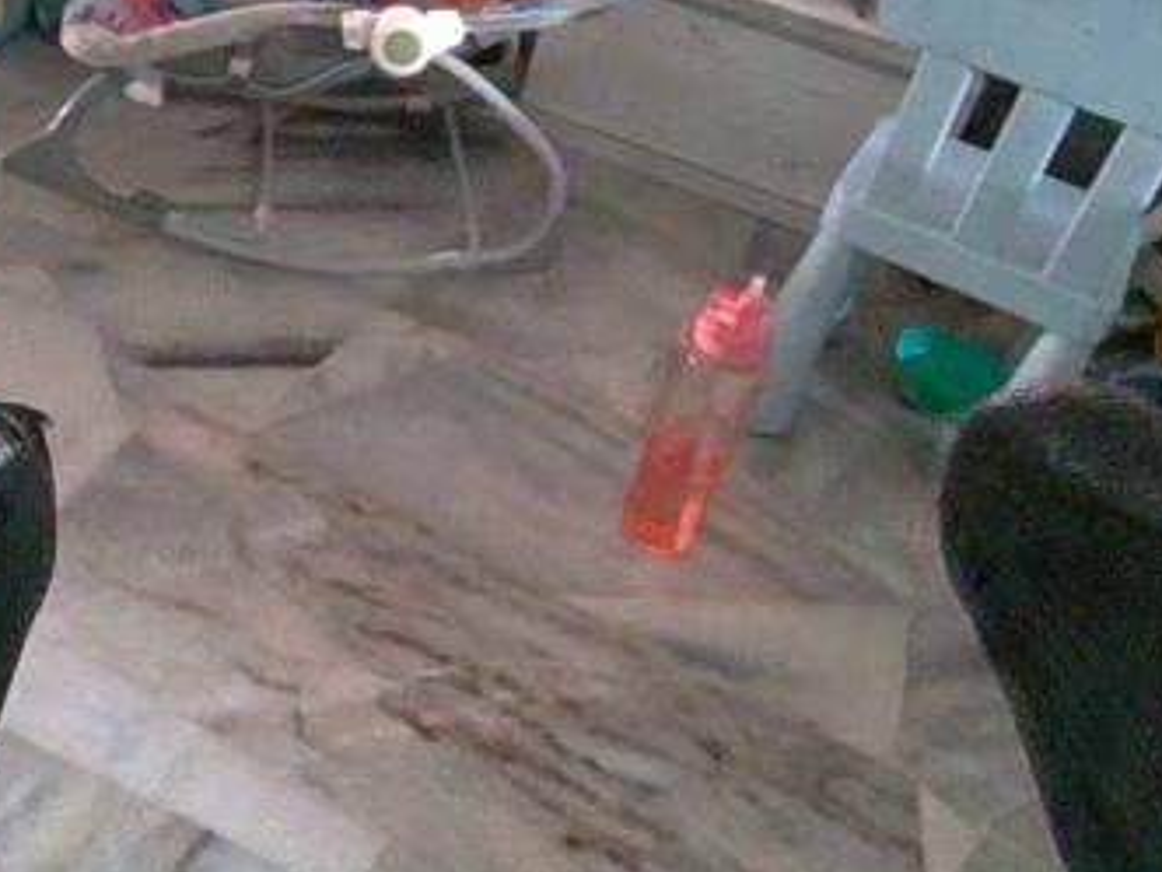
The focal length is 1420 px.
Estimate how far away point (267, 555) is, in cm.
120.8
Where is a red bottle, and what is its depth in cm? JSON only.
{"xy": [691, 421], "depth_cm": 124.5}
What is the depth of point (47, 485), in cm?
10.5
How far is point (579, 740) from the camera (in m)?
1.11
